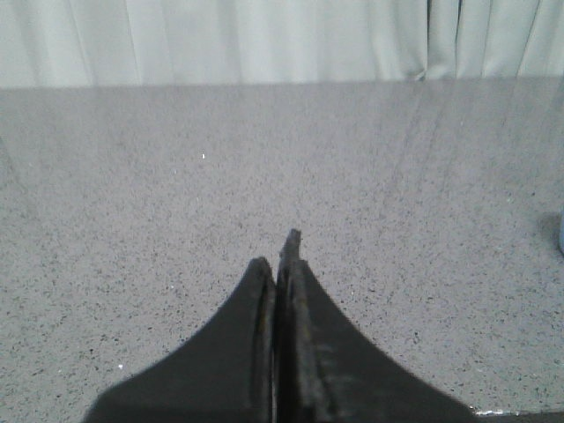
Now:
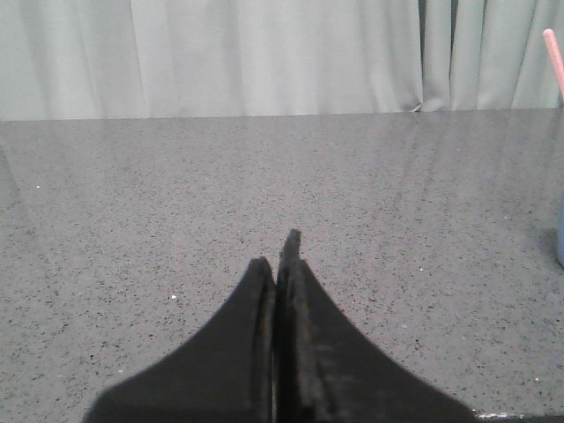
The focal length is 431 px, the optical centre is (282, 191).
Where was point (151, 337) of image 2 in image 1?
[150, 329]
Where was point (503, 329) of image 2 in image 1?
[502, 321]
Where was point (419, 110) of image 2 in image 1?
[423, 78]
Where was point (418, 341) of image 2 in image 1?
[417, 334]
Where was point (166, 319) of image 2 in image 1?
[164, 311]
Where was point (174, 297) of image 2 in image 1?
[172, 287]
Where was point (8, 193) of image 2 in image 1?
[0, 171]
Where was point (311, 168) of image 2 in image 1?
[310, 144]
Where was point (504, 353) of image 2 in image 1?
[502, 347]
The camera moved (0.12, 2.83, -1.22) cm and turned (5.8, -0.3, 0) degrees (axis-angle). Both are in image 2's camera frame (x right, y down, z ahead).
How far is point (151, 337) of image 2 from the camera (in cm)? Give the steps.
Same point in image 1: (150, 329)
Lens distortion: small
Corrected for the turn = (150, 329) rotated by (-5.8, 0.3, 0) degrees = (147, 379)
Shift in y = 379 - 337 = 42 px
Pixels from centre = 379 - 191 = 188 px
Depth = (focal length * move down - pixels from centre * move ahead) / shift = (431 * 2.83 - 188 * (-1.22)) / 42 = (1219.73 - (-229.36)) / 42 = 1449.09 / 42 = 34.5 cm
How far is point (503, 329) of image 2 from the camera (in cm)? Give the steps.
Same point in image 1: (502, 321)
Lens distortion: small
Corrected for the turn = (502, 321) rotated by (-5.8, 0.3, 0) degrees = (513, 371)
Shift in y = 371 - 329 = 42 px
Pixels from centre = 371 - 191 = 180 px
Depth = (focal length * move down - pixels from centre * move ahead) / shift = (431 * 2.83 - 180 * (-1.22)) / 42 = (1219.73 - (-219.6)) / 42 = 1439.33 / 42 = 34.3 cm
